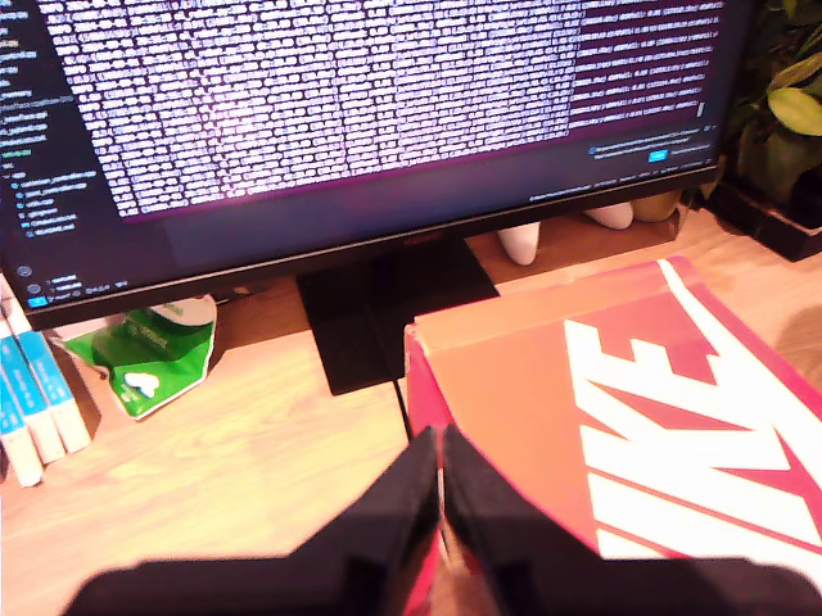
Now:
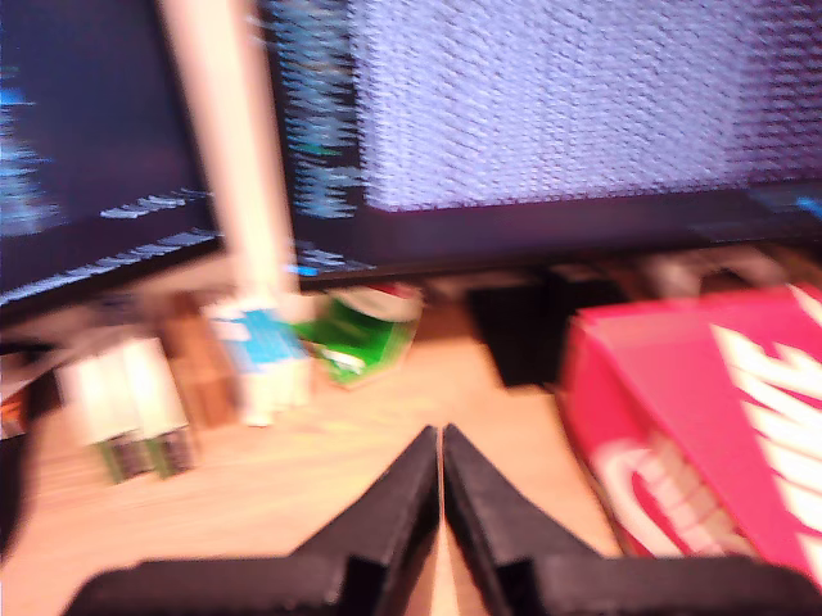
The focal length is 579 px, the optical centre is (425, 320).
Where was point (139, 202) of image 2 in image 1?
out of view
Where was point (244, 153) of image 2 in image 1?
out of view
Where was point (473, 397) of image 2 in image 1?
[302, 407]
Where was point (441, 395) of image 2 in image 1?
[264, 410]
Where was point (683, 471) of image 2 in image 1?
hidden
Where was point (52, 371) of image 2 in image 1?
out of view
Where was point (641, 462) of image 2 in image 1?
hidden
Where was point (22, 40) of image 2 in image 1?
out of view
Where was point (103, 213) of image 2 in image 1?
out of view
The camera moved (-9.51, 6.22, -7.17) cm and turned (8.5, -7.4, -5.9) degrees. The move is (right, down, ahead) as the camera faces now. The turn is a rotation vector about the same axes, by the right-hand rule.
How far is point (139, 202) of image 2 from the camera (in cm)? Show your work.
Match in image 1: out of view, so can't triangulate
Depth: about 45.2 cm
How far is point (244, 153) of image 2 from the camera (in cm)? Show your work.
Match in image 1: out of view, so can't triangulate
Depth: about 50.1 cm
